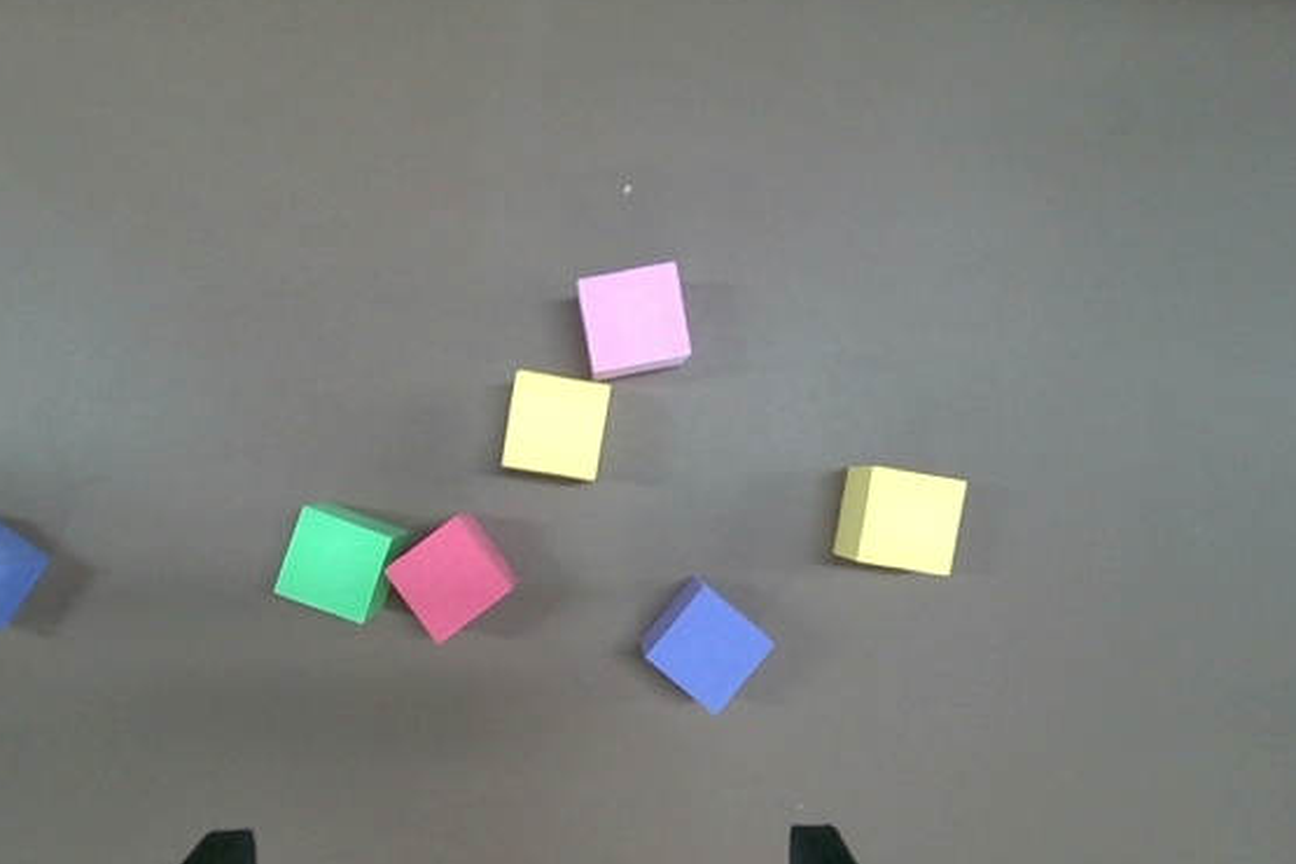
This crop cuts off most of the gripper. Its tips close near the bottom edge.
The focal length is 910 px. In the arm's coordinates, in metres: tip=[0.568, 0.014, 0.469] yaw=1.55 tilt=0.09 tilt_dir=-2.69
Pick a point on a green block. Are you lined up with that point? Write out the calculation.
Green block: pixel (337, 556)
Where the gripper would land: (590, 571)
Gap right in the picture ≈ -0.159 m
Gap up in the picture ≈ 0.018 m
Picture right, in the arm's axes = (cos(yaw), sin(yaw)) = (cos(1.55), sin(1.55)) = (0.021, 1.000)
Picture up, in the arm's axes = (-sin(yaw), cos(yaw)) = (-1.000, 0.021)
Move = gap right * picture right + gap up * picture up = -0.159 * (0.021, 1.000) + 0.018 * (-1.000, 0.021) = (-0.021, -0.159) m
New position = tip + move = (0.568, 0.014) + (-0.021, -0.159) = (0.547, -0.145) m
Length of the move = sqrt((-0.021)^2 + (-0.159)^2) = 0.160 m
Lined up (within 0.02 m)? 0.160 >= 0.02, so no
